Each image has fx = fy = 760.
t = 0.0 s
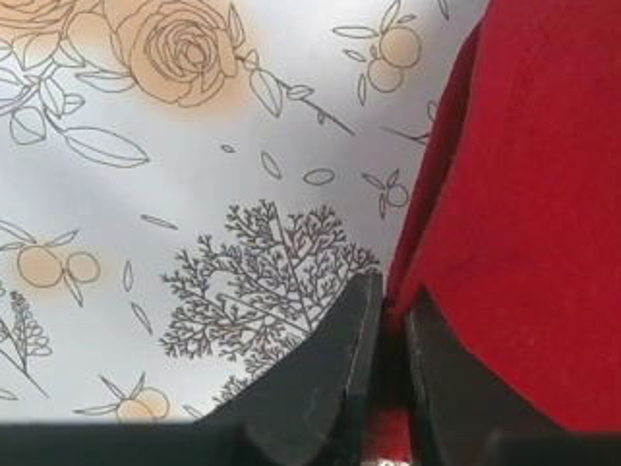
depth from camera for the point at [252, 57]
~7 inches

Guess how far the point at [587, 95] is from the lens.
~7 inches

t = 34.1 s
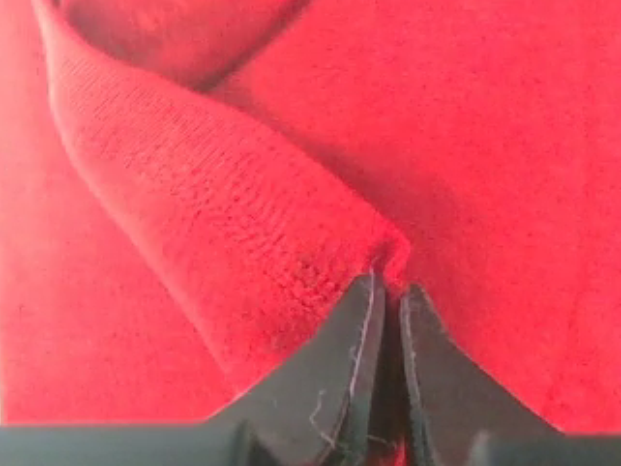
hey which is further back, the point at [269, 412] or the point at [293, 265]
the point at [293, 265]

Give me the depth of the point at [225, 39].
~7 inches

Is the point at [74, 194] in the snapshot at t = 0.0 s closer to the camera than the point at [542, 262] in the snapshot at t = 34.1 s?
nope

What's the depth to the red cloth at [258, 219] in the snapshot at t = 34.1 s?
~6 inches

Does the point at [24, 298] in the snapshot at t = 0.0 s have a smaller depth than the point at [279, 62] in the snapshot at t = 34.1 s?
nope

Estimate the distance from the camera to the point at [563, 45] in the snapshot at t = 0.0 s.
~7 inches

